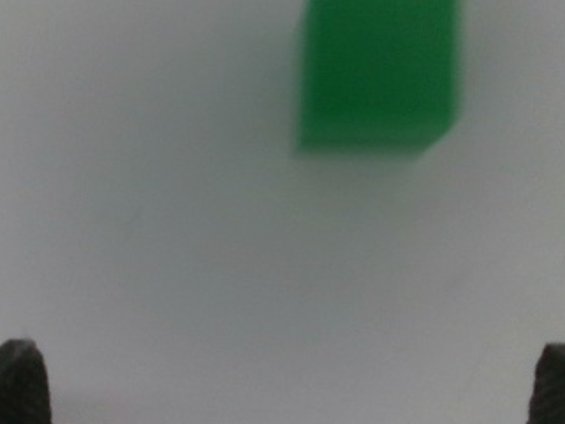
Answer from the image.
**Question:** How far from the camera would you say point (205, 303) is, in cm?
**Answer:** Close to 29.5 centimetres.

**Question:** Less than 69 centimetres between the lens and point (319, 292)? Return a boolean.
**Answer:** True

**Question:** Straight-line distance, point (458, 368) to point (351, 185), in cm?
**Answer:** Just about 7.7 centimetres.

